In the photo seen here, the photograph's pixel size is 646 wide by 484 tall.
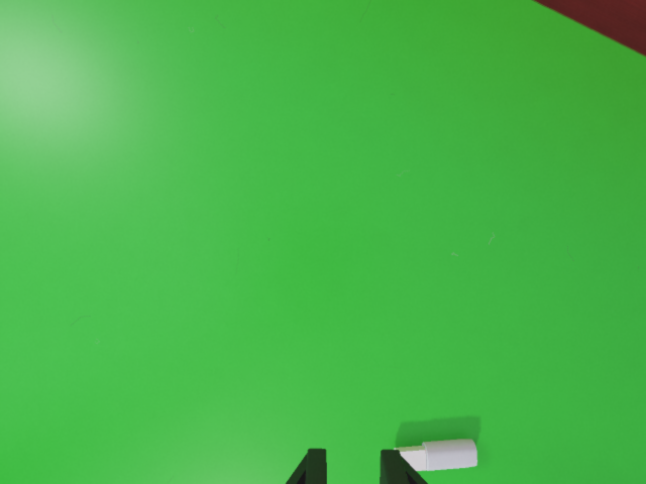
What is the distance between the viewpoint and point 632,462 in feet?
0.915

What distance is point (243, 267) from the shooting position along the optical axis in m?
0.255

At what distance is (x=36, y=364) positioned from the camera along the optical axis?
255 millimetres

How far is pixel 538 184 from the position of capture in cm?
25.9

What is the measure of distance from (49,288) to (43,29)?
0.145 metres

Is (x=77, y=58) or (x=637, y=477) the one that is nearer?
(x=77, y=58)

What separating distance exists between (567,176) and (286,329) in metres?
0.192

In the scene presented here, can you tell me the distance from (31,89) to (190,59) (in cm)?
8.9

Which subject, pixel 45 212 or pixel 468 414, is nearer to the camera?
pixel 45 212

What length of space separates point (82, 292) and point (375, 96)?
20.5cm

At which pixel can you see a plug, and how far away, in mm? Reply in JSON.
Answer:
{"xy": [441, 455], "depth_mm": 259}

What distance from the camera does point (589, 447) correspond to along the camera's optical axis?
27.6 centimetres

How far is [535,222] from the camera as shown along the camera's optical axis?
0.261m

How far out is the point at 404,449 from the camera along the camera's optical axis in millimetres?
263

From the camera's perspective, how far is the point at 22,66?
9.39 inches

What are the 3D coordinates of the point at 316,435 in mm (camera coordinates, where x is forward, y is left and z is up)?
(267, 4, -119)

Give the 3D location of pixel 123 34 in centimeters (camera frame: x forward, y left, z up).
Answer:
(23.9, 11.0, 11.5)
